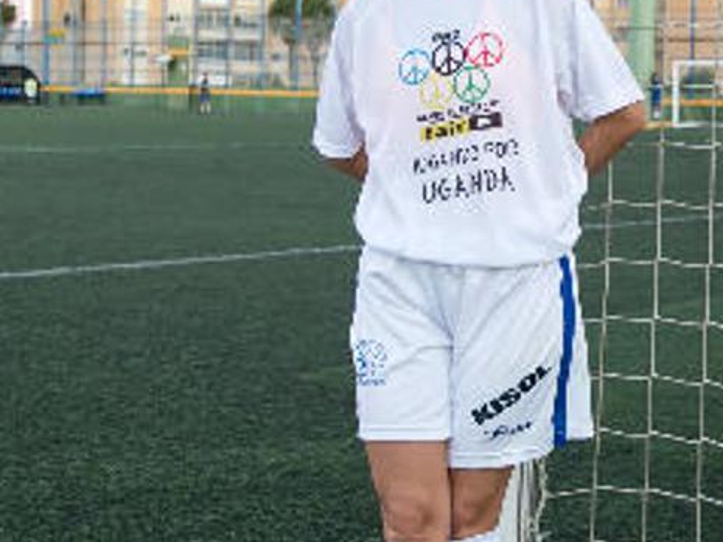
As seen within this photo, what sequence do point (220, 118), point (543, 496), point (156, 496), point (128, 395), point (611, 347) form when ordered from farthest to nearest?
point (220, 118)
point (611, 347)
point (128, 395)
point (156, 496)
point (543, 496)

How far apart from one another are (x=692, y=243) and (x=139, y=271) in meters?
4.13

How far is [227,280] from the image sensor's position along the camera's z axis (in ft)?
29.3

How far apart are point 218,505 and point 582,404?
1870mm

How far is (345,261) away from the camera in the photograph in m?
9.80

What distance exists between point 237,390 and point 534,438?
3.34 m

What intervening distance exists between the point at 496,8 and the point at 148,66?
177 feet

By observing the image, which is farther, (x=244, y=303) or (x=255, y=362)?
(x=244, y=303)

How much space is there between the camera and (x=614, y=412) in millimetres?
5666

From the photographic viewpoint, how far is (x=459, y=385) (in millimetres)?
2617

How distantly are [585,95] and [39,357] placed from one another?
14.1ft

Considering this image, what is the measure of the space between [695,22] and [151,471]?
7.47 feet

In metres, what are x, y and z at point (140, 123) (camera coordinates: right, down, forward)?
(-4.31, -2.93, 32.24)

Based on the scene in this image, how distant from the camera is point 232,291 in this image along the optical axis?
8.50 metres

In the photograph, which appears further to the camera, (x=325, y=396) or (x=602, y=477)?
(x=325, y=396)

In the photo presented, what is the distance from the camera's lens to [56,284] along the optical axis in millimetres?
8589

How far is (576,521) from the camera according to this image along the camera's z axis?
13.9 feet

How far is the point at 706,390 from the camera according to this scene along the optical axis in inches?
235

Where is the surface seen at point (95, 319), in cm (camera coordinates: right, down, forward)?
(-120, 22, 748)

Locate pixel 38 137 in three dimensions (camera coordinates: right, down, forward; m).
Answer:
(-4.78, -2.00, 24.59)

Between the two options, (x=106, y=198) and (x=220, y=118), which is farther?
(x=220, y=118)

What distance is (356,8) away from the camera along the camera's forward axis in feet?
8.80

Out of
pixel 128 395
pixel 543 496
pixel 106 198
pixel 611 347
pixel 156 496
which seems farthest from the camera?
pixel 106 198
